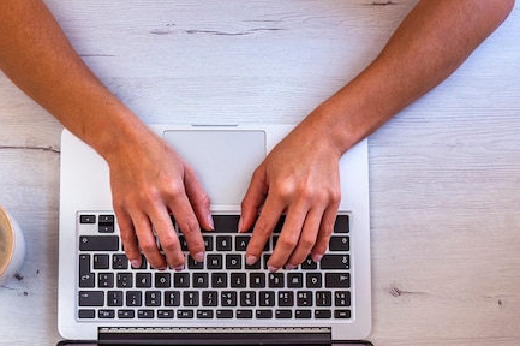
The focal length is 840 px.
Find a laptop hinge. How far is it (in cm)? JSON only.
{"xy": [214, 341], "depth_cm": 83.6}
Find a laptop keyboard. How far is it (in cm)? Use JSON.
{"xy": [209, 280], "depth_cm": 84.3}
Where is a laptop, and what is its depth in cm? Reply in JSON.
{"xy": [213, 305], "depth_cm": 84.0}
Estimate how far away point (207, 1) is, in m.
0.90
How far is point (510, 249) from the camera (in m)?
0.87
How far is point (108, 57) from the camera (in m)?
0.90
